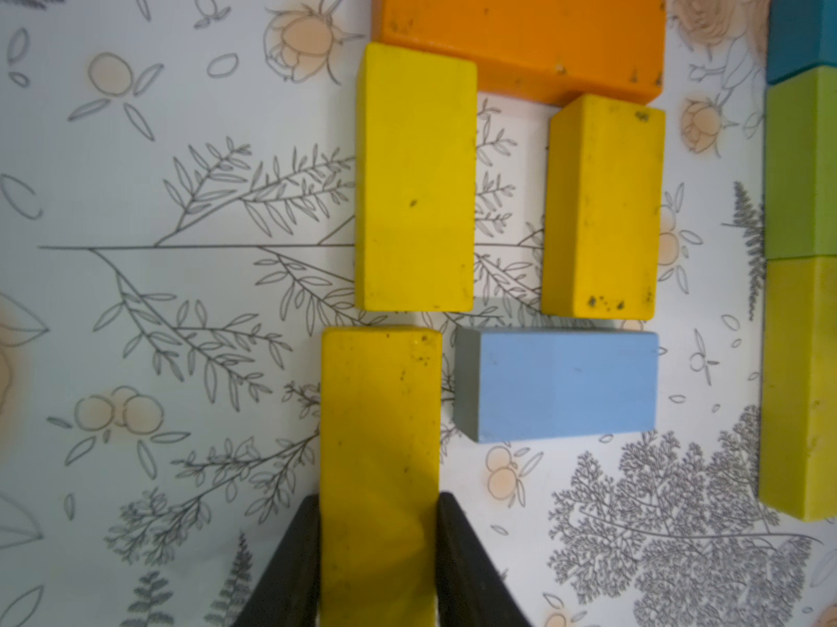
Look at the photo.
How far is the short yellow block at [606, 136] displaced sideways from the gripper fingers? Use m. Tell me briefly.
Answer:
0.066 m to the right.
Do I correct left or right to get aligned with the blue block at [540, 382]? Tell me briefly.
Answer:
right
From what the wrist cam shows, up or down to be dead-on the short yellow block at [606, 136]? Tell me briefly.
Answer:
Up.
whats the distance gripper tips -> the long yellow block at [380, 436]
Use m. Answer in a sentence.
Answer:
It measures 0.025 m.
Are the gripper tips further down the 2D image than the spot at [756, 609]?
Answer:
No.
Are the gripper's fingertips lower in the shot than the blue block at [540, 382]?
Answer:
Yes.
